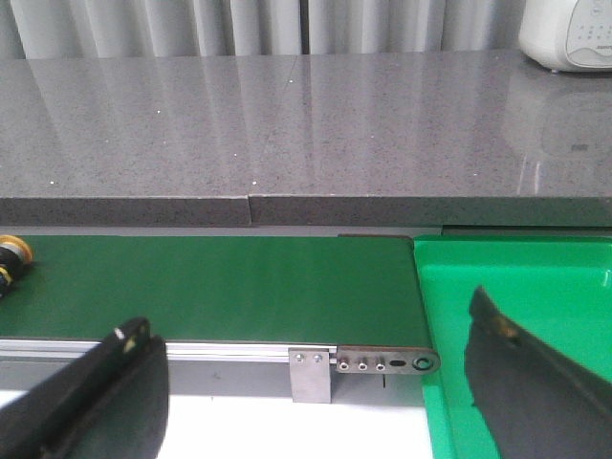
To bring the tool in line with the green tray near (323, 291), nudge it right.
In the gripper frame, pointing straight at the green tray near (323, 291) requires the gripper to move down.
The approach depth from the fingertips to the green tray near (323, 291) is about 28.5 cm.
